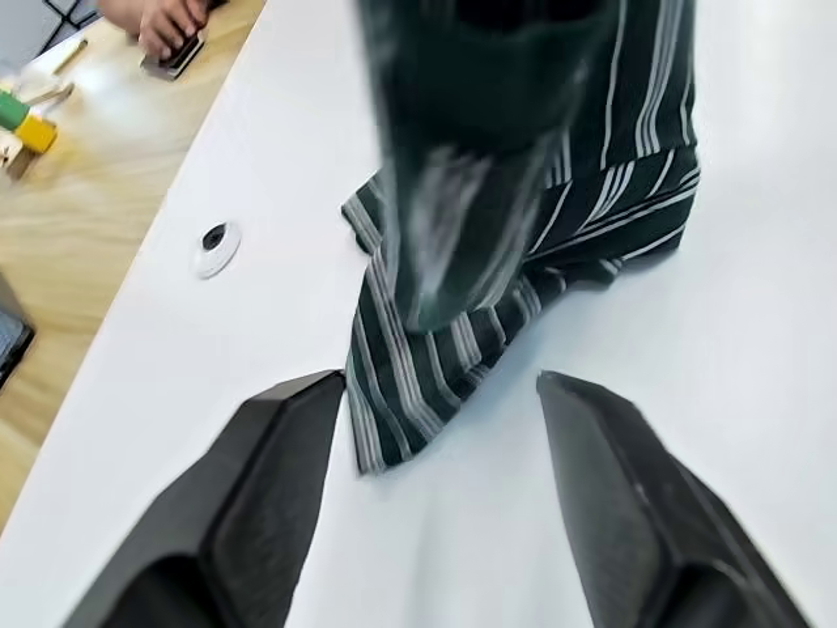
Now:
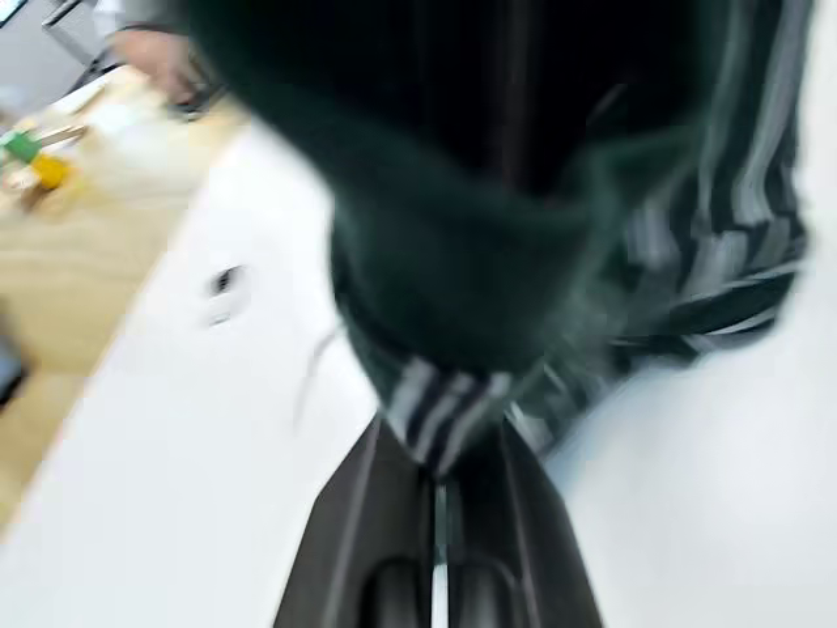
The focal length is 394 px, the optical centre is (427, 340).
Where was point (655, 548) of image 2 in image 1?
hidden
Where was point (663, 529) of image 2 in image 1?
hidden
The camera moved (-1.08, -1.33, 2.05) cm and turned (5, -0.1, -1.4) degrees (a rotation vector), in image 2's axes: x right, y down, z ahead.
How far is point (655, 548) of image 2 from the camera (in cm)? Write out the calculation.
Match in image 1: hidden, so can't triangulate
Depth ≈ 13.9 cm
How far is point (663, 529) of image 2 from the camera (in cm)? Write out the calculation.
Match in image 1: hidden, so can't triangulate
Depth ≈ 14.0 cm
